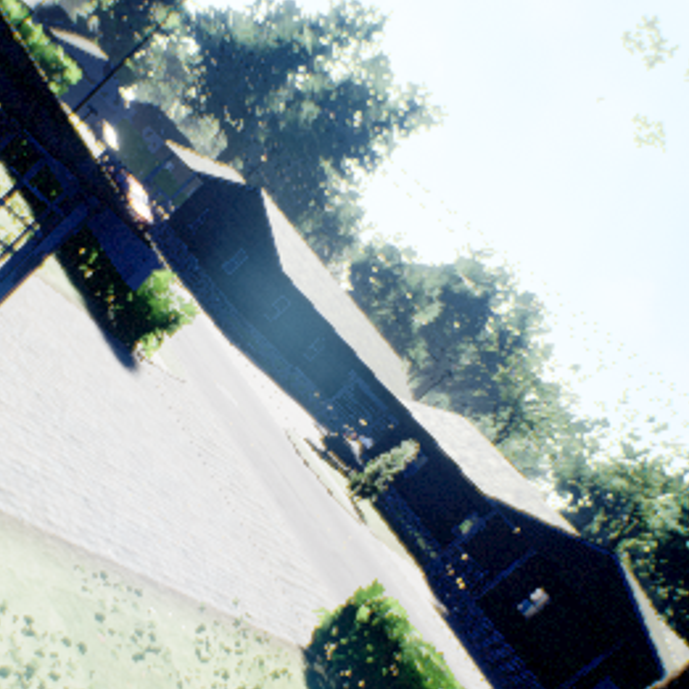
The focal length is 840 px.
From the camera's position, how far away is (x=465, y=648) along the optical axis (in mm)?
32467

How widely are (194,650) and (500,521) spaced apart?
34.0 metres

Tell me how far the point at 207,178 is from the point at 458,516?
26282 millimetres

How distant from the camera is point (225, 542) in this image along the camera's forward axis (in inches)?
628

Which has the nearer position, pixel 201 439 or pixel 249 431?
pixel 201 439

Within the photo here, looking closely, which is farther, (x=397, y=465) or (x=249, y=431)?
(x=397, y=465)

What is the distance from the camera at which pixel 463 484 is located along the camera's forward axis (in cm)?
4497

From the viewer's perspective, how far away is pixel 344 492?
1456 inches

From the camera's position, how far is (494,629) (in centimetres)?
3495

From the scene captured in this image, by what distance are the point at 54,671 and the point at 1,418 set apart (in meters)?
4.70

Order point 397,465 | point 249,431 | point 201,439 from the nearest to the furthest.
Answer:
1. point 201,439
2. point 249,431
3. point 397,465

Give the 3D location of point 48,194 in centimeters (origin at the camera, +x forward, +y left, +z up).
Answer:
(2626, 947, 465)

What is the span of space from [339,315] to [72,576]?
1800 inches

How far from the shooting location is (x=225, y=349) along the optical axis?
39.1 meters

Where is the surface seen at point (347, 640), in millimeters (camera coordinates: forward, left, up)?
(14794, 11, -5345)

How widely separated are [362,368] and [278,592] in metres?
41.5

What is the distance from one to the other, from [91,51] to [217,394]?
61.3 meters

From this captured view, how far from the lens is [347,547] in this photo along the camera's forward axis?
26890 mm

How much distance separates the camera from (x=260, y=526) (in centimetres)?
1906

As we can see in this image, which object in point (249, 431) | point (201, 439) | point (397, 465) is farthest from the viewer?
point (397, 465)

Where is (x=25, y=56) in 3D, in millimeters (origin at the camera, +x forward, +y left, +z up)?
(6115, 2356, 2067)

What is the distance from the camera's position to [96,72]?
79.5 metres
